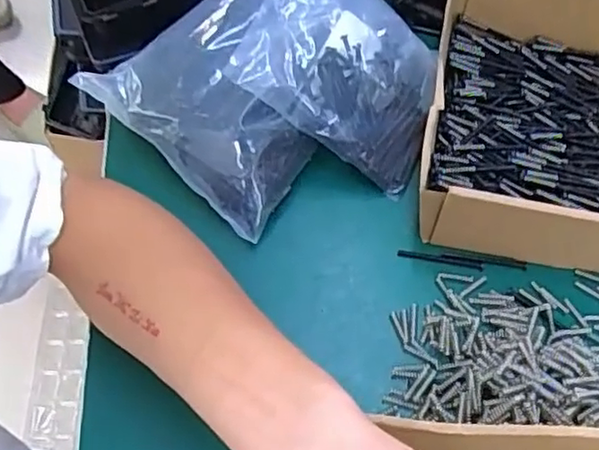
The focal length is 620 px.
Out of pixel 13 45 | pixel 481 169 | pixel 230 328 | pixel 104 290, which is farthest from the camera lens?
pixel 13 45

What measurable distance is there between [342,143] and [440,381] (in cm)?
17.7

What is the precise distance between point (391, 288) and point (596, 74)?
258 millimetres

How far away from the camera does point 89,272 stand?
355 mm

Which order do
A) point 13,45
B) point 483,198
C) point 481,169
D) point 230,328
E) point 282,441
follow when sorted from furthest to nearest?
point 13,45, point 481,169, point 483,198, point 230,328, point 282,441

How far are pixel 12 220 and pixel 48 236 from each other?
0.065ft

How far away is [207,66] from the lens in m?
0.455

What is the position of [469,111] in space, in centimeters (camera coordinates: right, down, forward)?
(13.0, -8.6, 47.2)

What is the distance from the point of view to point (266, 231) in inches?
17.78

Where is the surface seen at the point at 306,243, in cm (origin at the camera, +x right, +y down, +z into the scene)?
(0.6, 1.4, 44.9)

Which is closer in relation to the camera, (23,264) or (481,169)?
(23,264)

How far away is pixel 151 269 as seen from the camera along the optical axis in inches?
13.52

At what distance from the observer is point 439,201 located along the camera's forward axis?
39.3 cm

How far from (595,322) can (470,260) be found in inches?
3.76

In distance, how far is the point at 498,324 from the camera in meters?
0.401

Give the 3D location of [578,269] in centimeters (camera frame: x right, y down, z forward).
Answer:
(19.9, 3.2, 42.5)

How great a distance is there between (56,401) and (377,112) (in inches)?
36.18

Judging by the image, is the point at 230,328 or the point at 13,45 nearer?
the point at 230,328

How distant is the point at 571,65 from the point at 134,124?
34.7cm

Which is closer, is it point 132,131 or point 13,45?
point 132,131

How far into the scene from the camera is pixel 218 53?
0.456 metres

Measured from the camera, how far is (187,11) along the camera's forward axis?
486 mm

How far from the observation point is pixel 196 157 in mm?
446
